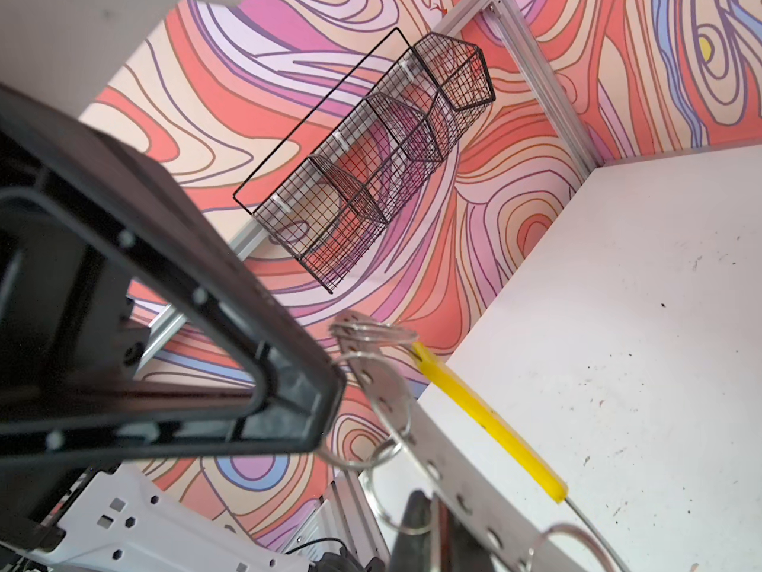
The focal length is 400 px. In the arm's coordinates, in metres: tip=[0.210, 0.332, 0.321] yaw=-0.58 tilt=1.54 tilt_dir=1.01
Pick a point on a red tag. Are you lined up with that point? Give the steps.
Red tag: pixel (444, 565)
Going straight down, the gripper lands at: (428, 511)
Offset right in the picture: about 0.012 m
Offset up in the picture: about -0.018 m
Picture right, in the arm's axes = (cos(yaw), sin(yaw)) = (cos(-0.58), sin(-0.58)) = (0.836, -0.548)
Picture up, in the arm's axes = (-sin(yaw), cos(yaw)) = (0.548, 0.836)
Move = offset right * picture right + offset up * picture up = 0.012 * (0.836, -0.548) + (-0.018) * (0.548, 0.836) = (0.000, -0.022) m
Goal = tip + move = (0.210, 0.332) + (0.000, -0.022) = (0.210, 0.310) m
Distance to move = sqrt(0.000^2 + (-0.022)^2) = 0.022 m
Lined up (within 0.02 m)? 0.022 >= 0.02, so no
